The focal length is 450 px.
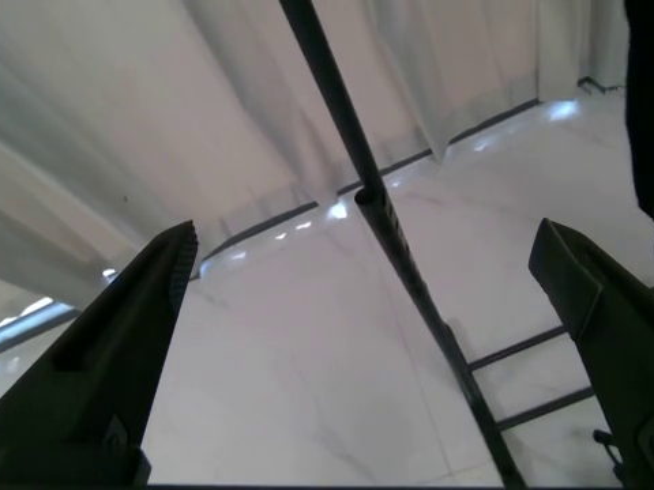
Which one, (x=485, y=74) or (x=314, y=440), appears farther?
(x=485, y=74)

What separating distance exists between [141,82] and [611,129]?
1.282 m

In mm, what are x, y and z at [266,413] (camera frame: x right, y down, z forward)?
(-161, 445, 1176)

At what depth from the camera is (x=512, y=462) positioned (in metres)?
0.882

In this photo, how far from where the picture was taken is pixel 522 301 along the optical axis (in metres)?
1.085

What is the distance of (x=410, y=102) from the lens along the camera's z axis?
1.267m

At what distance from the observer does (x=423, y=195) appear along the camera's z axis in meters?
1.387

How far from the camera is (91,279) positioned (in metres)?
1.540

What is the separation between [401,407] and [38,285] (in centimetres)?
117.7

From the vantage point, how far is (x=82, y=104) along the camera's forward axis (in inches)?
43.41

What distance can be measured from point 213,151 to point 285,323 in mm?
548

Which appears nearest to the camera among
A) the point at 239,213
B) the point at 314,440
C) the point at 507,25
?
the point at 314,440

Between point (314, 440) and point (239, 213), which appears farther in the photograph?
point (239, 213)

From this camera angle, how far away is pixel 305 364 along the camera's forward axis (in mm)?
1214

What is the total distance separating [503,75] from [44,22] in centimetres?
121.1

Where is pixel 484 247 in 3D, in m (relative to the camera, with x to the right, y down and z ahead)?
(0.427, 0.005, 1.206)

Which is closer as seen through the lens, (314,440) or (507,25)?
(314,440)

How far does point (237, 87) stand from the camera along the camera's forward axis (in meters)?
1.153

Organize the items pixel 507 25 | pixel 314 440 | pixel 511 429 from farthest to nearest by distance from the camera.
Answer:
1. pixel 507 25
2. pixel 314 440
3. pixel 511 429

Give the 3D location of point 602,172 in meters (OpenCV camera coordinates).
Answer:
(0.746, -0.198, 1.193)

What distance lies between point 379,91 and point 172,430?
1.137 metres

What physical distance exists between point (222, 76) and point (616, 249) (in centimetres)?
106.1

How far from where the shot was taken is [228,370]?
4.254ft
